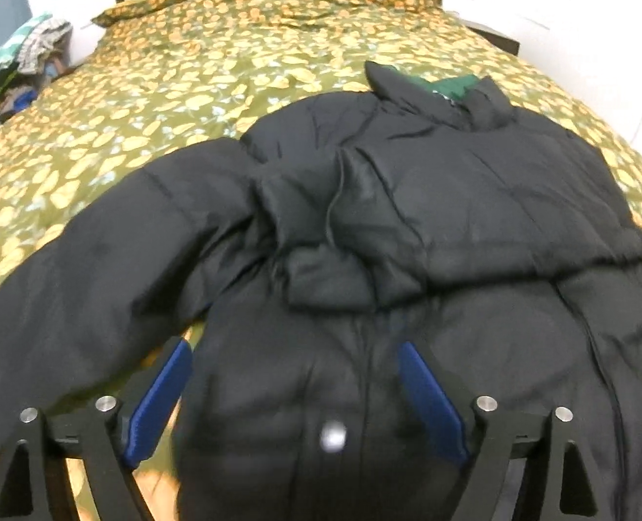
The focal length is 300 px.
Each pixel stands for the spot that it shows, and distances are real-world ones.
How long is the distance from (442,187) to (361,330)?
0.110 metres

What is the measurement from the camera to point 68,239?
0.174m

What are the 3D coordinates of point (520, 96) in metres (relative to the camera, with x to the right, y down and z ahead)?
(0.391, -0.309, 0.414)

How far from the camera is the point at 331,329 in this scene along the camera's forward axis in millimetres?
162

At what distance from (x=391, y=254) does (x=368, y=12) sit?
1.177m

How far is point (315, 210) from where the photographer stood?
192mm

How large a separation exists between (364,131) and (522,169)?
0.151 m

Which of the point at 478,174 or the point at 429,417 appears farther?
the point at 478,174

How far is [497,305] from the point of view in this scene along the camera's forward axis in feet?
0.512

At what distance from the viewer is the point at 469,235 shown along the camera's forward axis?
0.168 metres

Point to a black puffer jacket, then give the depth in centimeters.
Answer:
(443, 211), 17.7 centimeters

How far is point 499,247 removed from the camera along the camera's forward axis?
165 millimetres

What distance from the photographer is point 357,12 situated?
0.858m

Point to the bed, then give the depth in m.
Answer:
[199,84], 0.416 m

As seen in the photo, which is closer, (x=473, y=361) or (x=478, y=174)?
(x=473, y=361)

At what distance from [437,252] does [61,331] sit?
0.783 feet

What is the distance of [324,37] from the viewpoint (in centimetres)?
64.4

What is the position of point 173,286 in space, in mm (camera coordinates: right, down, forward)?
(-87, 16, 162)

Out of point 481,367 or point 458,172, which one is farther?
point 458,172
